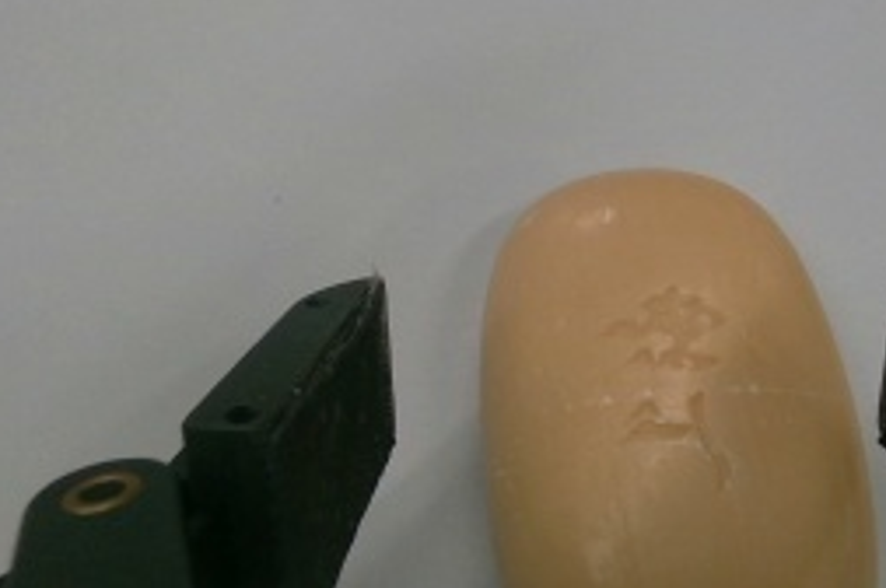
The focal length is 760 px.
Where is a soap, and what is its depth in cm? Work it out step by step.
Pixel: (684, 519)
Endpoints: (489, 459), (851, 423)
Size in pixels = √((851 - 489)² + (459 - 423)²) = 364 px
Real size ≈ 5.4 cm
Distance from the camera = focal length · real size / size in pixels = 760 · 5.4 / 364 = 11.3 cm
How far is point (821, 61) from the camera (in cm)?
17.6
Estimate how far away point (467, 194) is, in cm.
15.8
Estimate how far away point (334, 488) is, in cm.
7.8
